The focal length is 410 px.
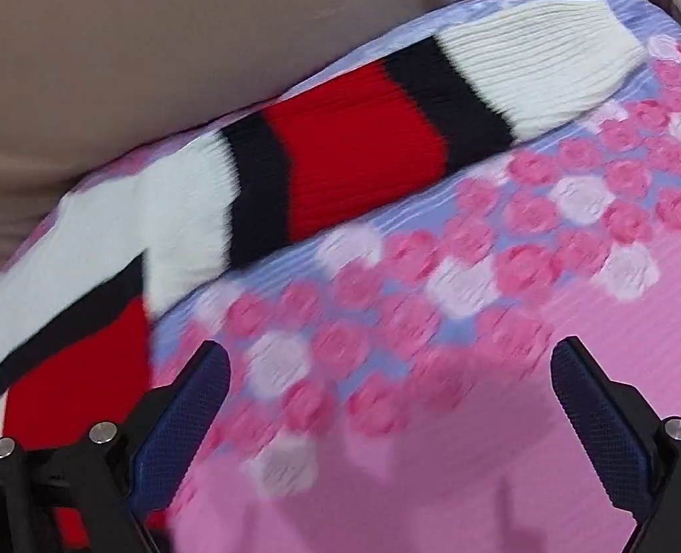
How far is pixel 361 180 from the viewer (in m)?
0.24

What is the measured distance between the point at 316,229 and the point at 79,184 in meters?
0.35

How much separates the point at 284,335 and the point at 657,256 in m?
0.20

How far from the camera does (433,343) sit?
18.6 centimetres

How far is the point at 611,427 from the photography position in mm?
70

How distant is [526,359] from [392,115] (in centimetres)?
18.2

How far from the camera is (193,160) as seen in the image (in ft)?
1.10

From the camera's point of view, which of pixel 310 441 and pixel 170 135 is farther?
pixel 170 135

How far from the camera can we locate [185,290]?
0.25 meters

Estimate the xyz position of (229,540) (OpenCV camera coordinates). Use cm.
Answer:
(-5.9, 13.2, 16.5)

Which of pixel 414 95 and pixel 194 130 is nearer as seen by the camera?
pixel 414 95

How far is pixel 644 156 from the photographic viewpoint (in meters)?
0.18

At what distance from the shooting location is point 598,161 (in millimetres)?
194

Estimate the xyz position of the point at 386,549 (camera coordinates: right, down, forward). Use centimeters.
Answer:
(1.5, 11.7, 14.3)

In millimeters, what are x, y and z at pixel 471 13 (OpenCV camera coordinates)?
(102, -213, 267)

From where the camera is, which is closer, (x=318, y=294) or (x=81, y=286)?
(x=318, y=294)

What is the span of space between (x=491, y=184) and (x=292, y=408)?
0.16 m

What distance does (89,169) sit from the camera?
1.336ft

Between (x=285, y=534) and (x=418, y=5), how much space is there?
442mm

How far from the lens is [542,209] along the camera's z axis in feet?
0.64

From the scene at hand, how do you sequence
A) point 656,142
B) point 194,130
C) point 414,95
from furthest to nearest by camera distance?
point 194,130
point 414,95
point 656,142

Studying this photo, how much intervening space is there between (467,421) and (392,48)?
0.935ft

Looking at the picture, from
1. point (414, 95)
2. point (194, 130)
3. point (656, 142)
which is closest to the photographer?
point (656, 142)
